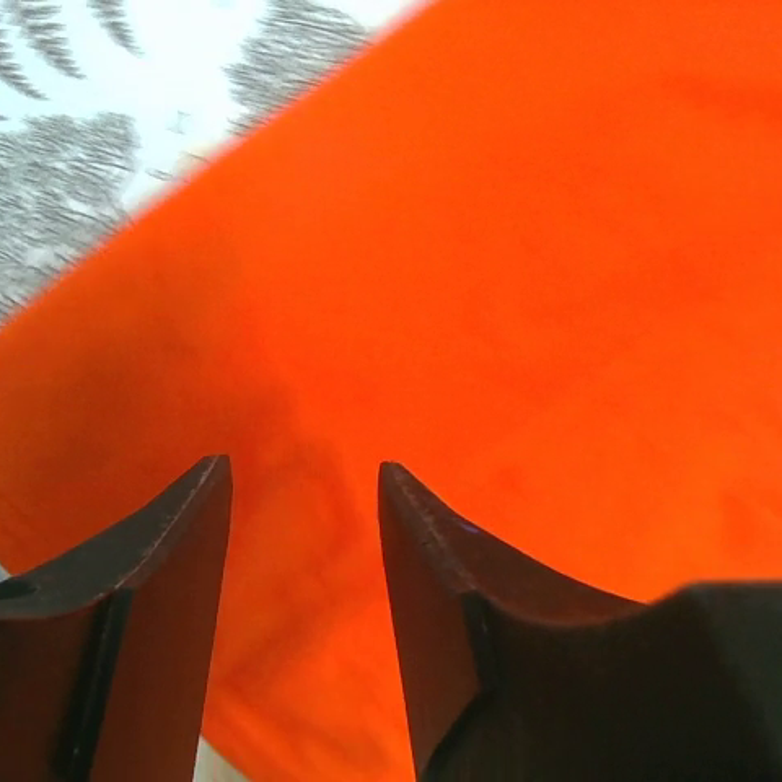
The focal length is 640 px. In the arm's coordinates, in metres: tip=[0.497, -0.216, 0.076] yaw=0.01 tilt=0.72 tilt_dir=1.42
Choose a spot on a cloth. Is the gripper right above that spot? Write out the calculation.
Cloth: at (525, 264)
Spot straight below the gripper: (279, 424)
Error right in the picture ≈ 0.079 m
Error up in the picture ≈ 0.050 m
Picture right, in the arm's axes = (cos(yaw), sin(yaw)) = (cos(0.01), sin(0.01)) = (1.000, 0.010)
Picture up, in the arm's axes = (-sin(yaw), cos(yaw)) = (-0.010, 1.000)
Move = error right × picture right + error up × picture up = 0.079 × (1.000, 0.010) + 0.050 × (-0.010, 1.000) = (0.079, 0.051) m
New position = tip + move = (0.497, -0.216) + (0.079, 0.051) = (0.576, -0.165) m
Distance to move = √(0.079² + 0.051²) = 0.094 m
Lined up (within 0.02 m)? 0.094 ≥ 0.02, so no
